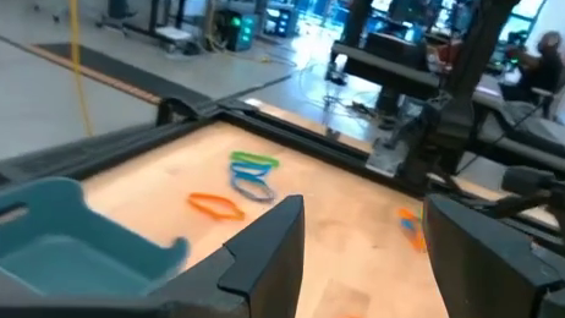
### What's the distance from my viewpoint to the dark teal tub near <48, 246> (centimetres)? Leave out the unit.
34.4

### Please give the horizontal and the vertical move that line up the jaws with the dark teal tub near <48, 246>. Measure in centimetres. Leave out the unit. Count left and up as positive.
[+25.5, -14.2]

